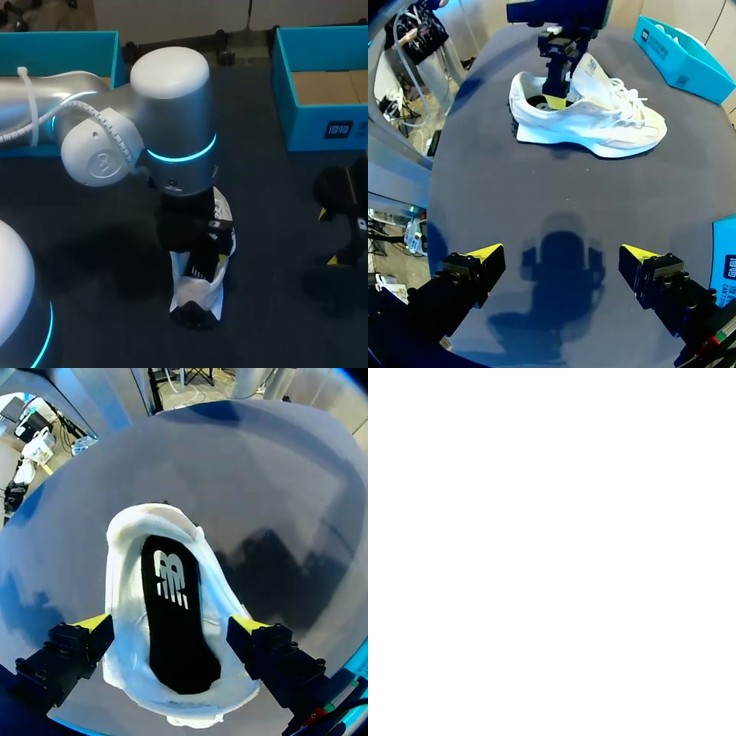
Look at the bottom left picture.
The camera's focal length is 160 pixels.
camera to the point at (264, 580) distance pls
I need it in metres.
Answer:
approx. 0.189 metres
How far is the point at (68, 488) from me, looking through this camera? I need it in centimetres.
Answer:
approx. 22.0 centimetres
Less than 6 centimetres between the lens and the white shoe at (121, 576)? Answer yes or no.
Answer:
no
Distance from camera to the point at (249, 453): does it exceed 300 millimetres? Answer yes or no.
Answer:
no
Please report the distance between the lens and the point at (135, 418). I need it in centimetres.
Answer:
approx. 42.4 centimetres
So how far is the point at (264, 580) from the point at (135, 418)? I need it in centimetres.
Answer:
approx. 64.0 centimetres
